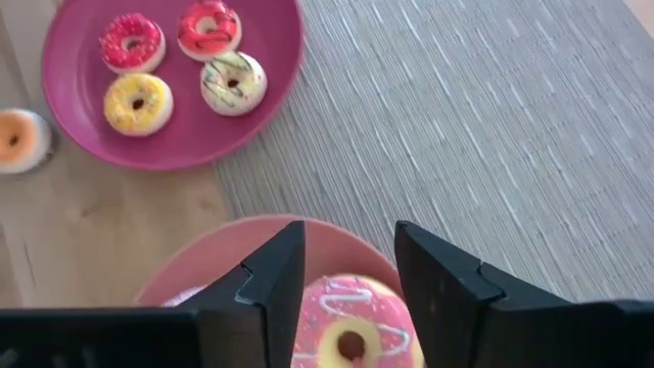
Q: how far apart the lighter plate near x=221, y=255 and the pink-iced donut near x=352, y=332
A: Approx. 95 millimeters
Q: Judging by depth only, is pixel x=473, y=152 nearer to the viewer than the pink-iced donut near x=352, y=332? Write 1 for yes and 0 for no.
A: 0
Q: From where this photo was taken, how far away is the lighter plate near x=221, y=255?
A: Approx. 215 millimeters
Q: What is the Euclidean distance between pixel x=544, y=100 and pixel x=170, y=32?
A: Approx. 304 millimeters
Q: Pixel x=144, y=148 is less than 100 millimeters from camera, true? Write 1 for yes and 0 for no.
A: 0
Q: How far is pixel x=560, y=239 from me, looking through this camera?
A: Approx. 234 millimeters
